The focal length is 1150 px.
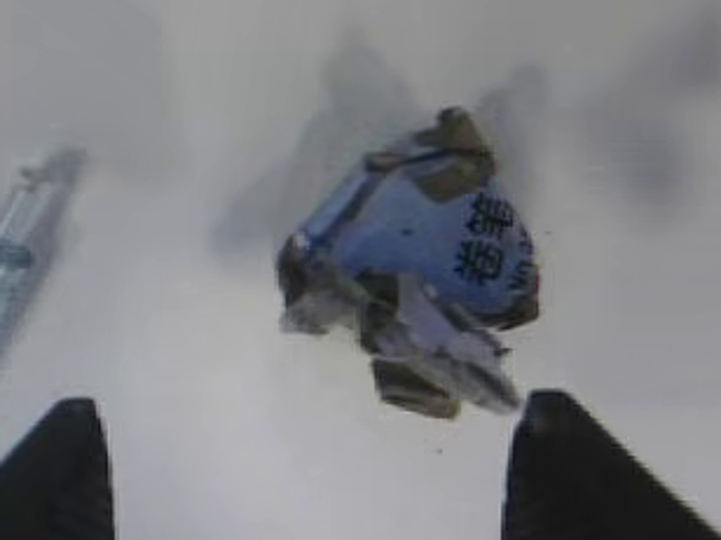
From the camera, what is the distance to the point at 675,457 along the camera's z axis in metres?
0.18

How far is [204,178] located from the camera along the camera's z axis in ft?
0.56

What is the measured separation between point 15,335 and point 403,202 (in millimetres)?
62

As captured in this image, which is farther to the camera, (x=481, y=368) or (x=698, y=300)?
(x=698, y=300)

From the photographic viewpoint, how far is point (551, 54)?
6.70 inches

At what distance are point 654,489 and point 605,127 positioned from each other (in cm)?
8.6

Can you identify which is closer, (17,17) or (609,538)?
(609,538)

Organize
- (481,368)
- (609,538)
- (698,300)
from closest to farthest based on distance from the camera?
(609,538), (481,368), (698,300)

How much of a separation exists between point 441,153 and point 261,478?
0.192 feet

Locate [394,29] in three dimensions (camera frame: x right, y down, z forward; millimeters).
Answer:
(5, -35, 167)

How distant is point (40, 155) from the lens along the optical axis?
0.544ft

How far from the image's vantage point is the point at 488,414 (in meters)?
0.18

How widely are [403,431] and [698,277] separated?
2.01 inches

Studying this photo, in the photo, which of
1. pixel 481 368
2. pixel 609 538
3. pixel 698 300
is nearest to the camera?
pixel 609 538

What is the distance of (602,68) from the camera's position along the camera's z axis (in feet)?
0.56

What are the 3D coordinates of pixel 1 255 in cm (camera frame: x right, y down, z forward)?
(-5.1, -0.2, 16.2)

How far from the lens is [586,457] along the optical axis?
0.337ft

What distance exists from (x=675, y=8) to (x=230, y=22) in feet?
0.22

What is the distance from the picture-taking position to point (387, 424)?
0.589ft

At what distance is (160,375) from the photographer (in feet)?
0.57

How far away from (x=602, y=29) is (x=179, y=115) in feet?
0.21

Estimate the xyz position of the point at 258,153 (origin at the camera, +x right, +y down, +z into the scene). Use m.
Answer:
(-0.015, -0.017, 0.169)

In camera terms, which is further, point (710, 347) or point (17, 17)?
point (710, 347)
